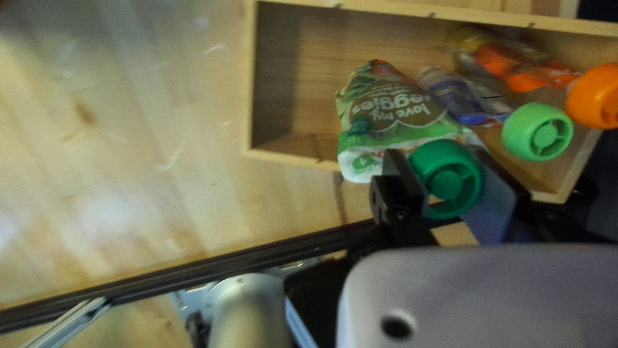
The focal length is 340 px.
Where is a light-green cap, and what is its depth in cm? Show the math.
Position in the image: (537, 131)
Endpoints: (526, 160), (548, 104)
Apparent size = √((548 - 526)² + (160 - 104)²) = 60 px
Real size ≈ 3.2 cm
Distance = focal length × real size / apparent size = 340 × 3.2 / 60 = 18.1 cm
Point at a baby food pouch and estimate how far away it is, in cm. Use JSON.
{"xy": [393, 119], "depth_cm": 19.1}
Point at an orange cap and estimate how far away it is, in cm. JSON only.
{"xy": [595, 97], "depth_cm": 18.2}
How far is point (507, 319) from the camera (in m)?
0.068
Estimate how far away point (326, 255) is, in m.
0.411
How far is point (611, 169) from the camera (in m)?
0.479
